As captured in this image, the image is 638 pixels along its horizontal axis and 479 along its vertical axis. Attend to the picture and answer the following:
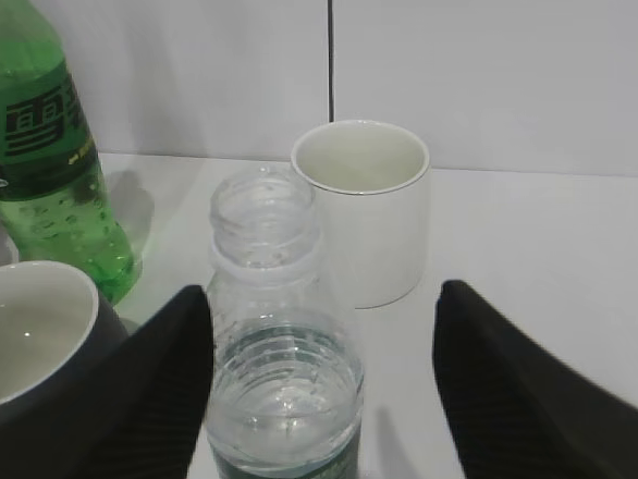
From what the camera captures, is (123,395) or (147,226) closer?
(123,395)

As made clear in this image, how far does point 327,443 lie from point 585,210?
0.978ft

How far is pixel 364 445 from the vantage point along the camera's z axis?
0.253 meters

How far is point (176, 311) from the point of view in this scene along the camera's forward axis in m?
0.104

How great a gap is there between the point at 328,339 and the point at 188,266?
0.695 ft

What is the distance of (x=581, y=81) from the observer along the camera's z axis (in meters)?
0.380

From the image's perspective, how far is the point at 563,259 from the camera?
1.131 feet

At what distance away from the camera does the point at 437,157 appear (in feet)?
1.443

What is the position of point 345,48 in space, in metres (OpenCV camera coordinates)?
(0.020, -0.143, 0.393)

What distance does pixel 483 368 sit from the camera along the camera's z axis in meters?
0.092

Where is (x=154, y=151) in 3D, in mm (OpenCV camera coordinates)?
(-147, -79, 479)

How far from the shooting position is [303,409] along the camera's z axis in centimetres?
16.3

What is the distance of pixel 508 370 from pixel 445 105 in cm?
35.6

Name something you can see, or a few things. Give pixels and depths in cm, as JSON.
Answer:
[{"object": "bottle", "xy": [284, 375], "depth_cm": 16.1}]

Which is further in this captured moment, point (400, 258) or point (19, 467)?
point (400, 258)

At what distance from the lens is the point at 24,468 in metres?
0.063

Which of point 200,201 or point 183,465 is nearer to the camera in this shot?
point 183,465
